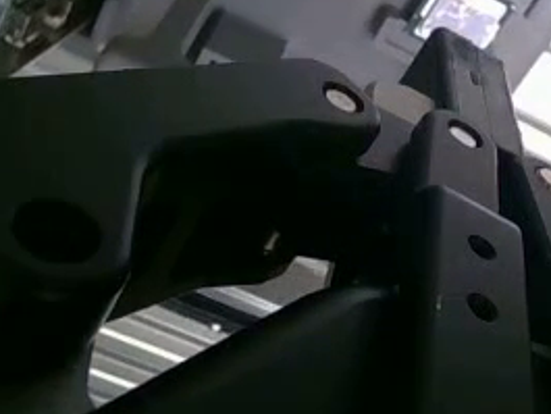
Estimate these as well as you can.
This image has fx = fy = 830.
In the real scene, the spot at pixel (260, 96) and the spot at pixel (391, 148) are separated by 2 centimeters, point to point.
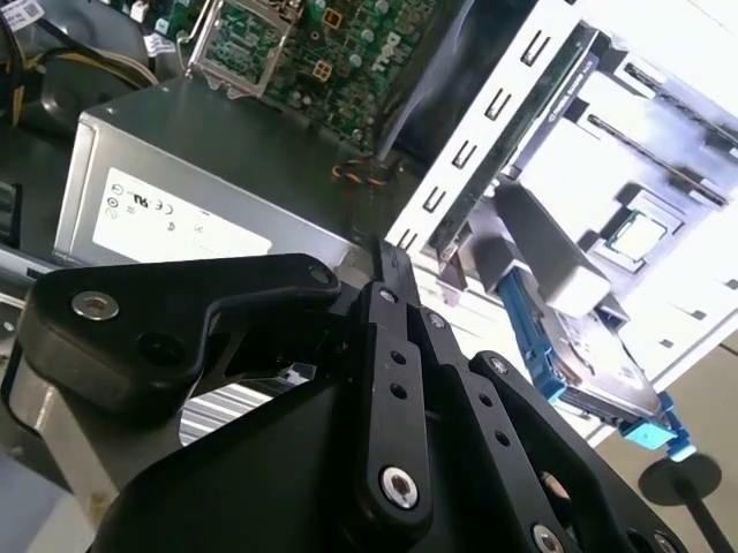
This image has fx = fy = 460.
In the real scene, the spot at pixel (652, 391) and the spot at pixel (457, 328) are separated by 17 centimeters, point to point.
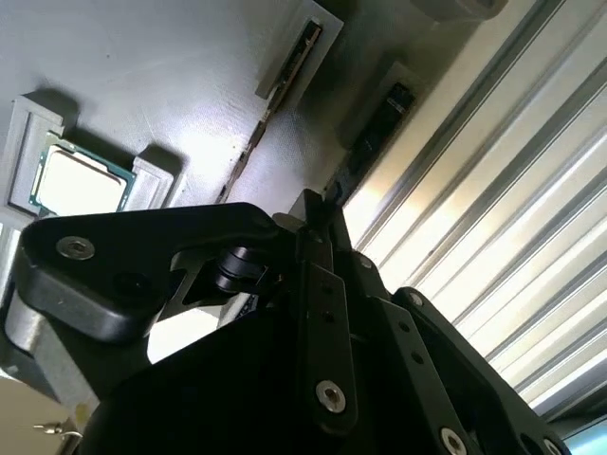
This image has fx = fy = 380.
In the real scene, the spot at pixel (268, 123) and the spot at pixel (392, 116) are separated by 5 centimeters, point to point.
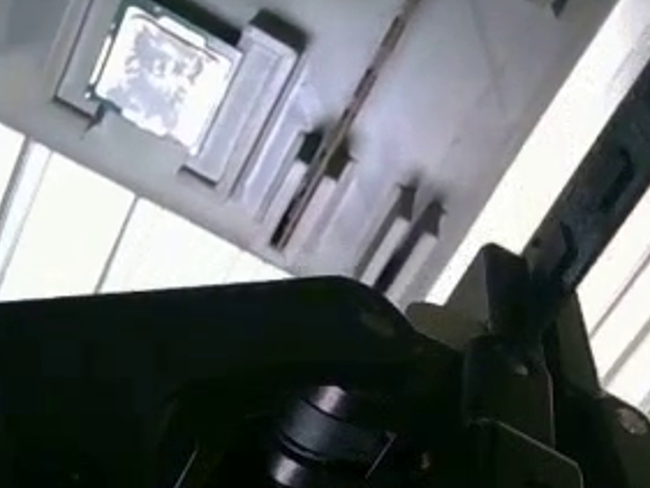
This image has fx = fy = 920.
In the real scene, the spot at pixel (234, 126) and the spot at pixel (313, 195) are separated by 3 centimeters, point to point.
